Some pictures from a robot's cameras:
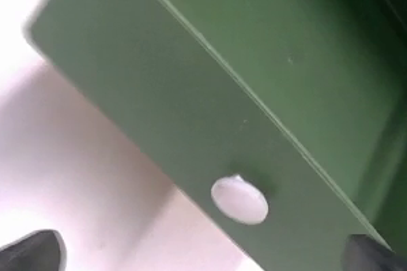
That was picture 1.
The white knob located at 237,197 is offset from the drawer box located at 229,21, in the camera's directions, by 0.002 m to the right, 0.078 m down and 0.050 m back.
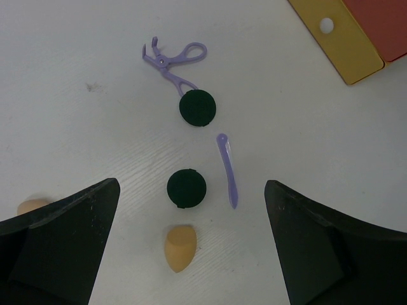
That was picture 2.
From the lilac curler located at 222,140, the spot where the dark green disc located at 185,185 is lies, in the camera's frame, 0.051 m to the left, 0.062 m down and 0.016 m back.
